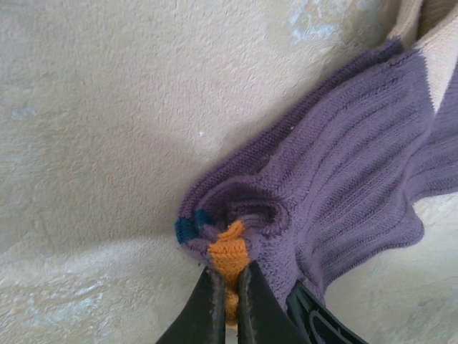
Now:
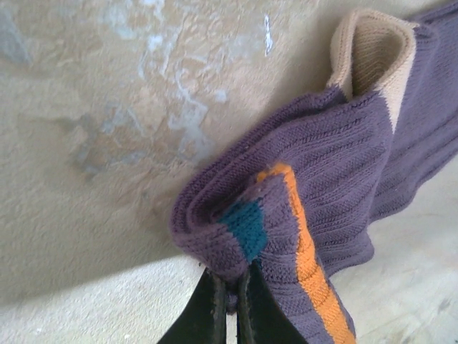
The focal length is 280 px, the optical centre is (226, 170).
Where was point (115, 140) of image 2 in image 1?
[318, 10]
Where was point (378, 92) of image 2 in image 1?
moved
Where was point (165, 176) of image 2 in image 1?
[343, 55]
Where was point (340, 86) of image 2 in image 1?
moved
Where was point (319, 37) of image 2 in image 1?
out of view
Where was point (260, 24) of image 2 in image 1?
out of view
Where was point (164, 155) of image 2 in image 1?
[347, 34]
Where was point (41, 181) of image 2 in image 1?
[263, 35]
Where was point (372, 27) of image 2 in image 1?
out of view
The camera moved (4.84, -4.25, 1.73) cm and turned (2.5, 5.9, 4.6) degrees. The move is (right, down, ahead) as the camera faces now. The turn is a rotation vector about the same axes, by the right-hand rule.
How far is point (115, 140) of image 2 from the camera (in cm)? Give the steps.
In image 1: (318, 10)
Lens distortion: small
Corrected for the turn = (318, 10) rotated by (-2.5, -5.9, -4.6) degrees = (273, 24)
Shift in x = 273 − 115 = 158 px
Pixels from centre = 273 − 226 = 47 px
Depth = (focal length × move right − pixels from centre × move ahead) ÷ shift = (280 × 4.84 − 47 × 1.73) ÷ 158 = (1355.2 − 81.31) ÷ 158 = 1273.89 ÷ 158 = 8.1 cm
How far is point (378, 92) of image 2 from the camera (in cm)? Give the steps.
In image 1: it moved, so can't triangulate
Estimated depth ≈ 9.3 cm
